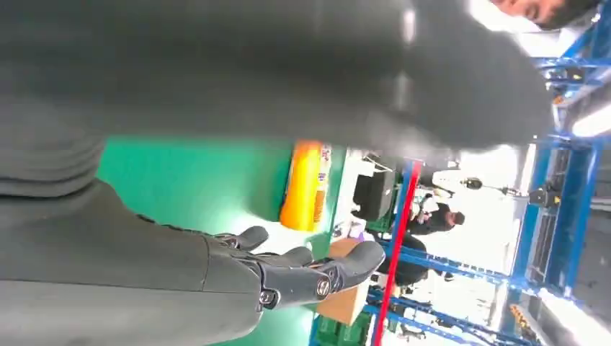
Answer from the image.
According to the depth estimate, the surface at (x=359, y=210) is 42.5in from the camera.
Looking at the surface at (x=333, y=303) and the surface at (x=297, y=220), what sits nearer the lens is the surface at (x=297, y=220).
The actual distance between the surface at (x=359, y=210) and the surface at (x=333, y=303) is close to 12.5in.
